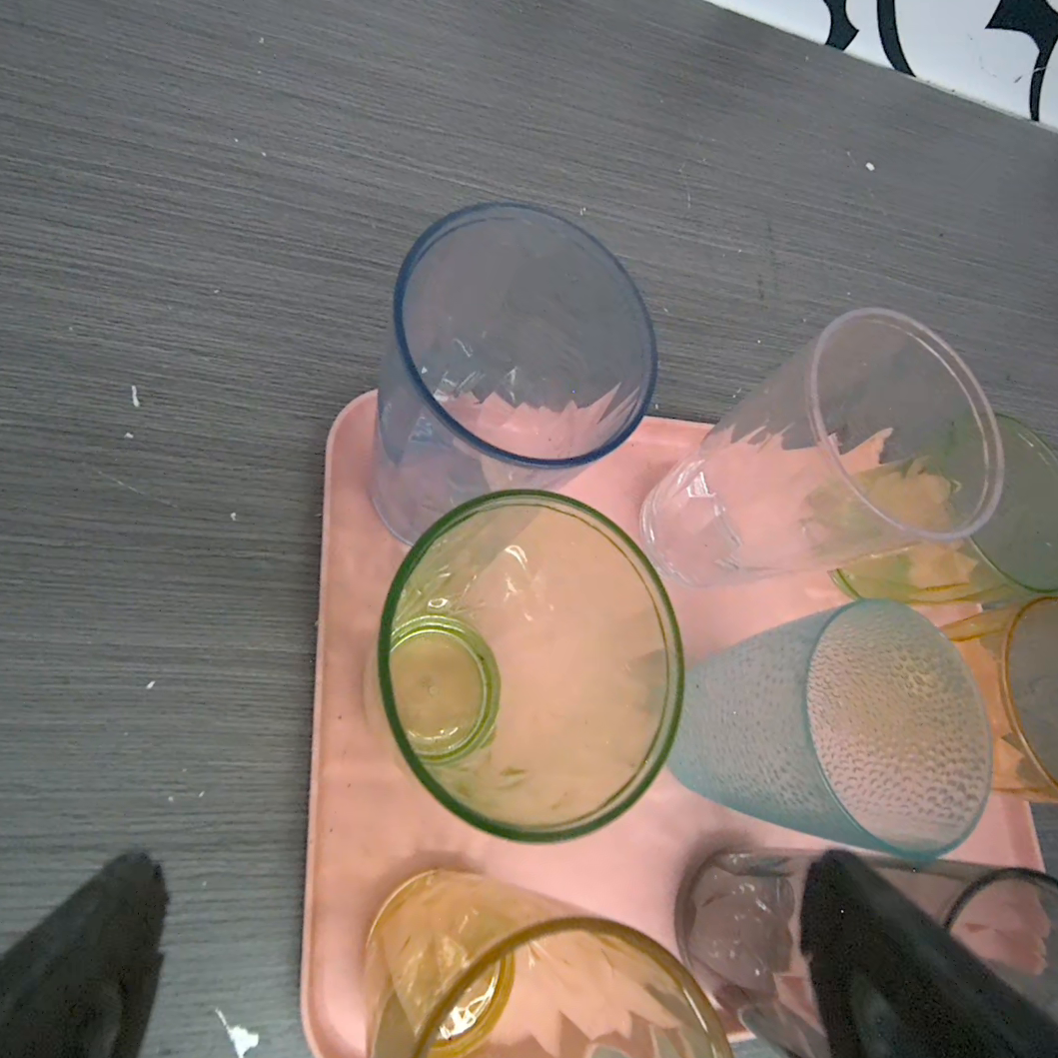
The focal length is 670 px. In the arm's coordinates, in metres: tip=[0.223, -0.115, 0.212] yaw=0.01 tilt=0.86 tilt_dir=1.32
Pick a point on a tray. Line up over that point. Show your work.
Tray: pixel (384, 830)
Where the gripper would land: (331, 821)
Offset right in the image: about 0.022 m
Offset up in the image: about -0.003 m
Image right, in the arm's axes = (cos(yaw), sin(yaw)) = (cos(0.01), sin(0.01)) = (1.000, 0.010)
Image up, in the arm's axes = (-sin(yaw), cos(yaw)) = (-0.010, 1.000)
Move = offset right * image right + offset up * image up = 0.022 * (1.000, 0.010) + (-0.003) * (-0.010, 1.000) = (0.022, -0.003) m
Target = tip + move = (0.223, -0.115) + (0.022, -0.003) = (0.245, -0.118) m
Length of the move = sqrt(0.022^2 + (-0.003)^2) = 0.022 m
Already lined up (within 0.02 m)? 0.022 >= 0.02, so no
